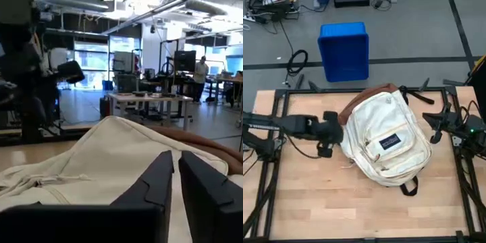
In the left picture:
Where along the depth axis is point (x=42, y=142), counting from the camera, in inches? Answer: 30.2 in
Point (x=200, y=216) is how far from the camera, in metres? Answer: 0.068 m
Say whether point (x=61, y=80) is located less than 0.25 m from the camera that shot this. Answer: no
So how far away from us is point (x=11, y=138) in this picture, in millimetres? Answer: 752 mm
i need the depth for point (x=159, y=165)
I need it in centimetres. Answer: 8.5 cm
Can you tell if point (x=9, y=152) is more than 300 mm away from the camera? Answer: yes
